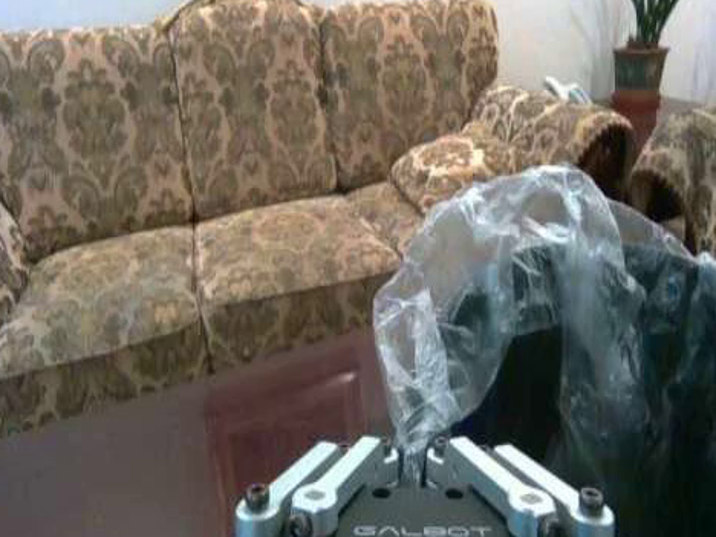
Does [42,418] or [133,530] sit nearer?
[133,530]

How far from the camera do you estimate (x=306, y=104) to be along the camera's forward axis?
184.0cm

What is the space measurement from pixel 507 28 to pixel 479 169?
104.7 centimetres

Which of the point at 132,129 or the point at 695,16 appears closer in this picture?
the point at 132,129

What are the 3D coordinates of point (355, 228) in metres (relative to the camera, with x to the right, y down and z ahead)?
(-0.006, -0.096, 1.585)

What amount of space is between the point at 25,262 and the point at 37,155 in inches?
10.08

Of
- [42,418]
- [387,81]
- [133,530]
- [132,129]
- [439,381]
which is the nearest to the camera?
[439,381]

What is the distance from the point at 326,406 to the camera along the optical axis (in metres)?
0.827

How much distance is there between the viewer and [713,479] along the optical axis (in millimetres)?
239

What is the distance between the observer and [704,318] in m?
0.243

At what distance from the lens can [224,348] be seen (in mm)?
1291

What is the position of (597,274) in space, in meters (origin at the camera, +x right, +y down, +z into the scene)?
(0.118, 0.002, 0.238)

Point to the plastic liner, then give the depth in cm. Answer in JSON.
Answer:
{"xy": [499, 276], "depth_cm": 22.5}

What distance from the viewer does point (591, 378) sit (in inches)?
9.61

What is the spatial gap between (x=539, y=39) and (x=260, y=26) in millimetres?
1451

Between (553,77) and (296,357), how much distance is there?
7.043 ft

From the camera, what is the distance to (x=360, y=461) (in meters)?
0.171

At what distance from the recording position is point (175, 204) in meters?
1.735
